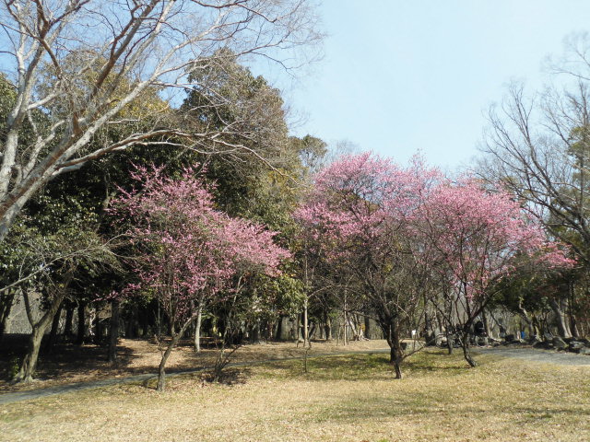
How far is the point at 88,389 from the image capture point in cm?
1064

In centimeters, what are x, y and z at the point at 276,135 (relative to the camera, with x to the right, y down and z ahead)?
(-51, -231, 1105)

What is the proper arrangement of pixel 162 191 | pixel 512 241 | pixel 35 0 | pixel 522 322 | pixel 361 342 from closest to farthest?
pixel 35 0
pixel 162 191
pixel 512 241
pixel 361 342
pixel 522 322

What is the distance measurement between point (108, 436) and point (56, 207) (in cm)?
767

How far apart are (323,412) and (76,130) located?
6.71 metres

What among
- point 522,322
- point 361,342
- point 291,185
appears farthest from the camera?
point 522,322

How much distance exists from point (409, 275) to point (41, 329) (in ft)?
37.4

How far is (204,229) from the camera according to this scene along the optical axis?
1091 centimetres

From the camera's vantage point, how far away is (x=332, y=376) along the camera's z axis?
41.6ft

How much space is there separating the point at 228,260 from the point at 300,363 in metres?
5.94

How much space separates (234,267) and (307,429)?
5929mm

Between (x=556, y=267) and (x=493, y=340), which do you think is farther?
(x=493, y=340)

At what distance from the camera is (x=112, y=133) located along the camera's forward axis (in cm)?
1274

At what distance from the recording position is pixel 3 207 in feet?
22.7

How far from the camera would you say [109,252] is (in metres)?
10.2

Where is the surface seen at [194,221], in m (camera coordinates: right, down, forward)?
(-2.69, 0.01, 10.95)

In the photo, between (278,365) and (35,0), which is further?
(278,365)

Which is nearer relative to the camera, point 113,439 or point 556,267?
point 113,439

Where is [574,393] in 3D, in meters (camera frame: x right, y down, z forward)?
(5.44, 3.36, 7.92)

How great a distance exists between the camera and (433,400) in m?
8.32

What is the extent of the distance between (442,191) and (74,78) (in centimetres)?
1079

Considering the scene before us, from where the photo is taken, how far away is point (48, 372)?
13.4m

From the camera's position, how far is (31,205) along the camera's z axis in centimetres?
1203
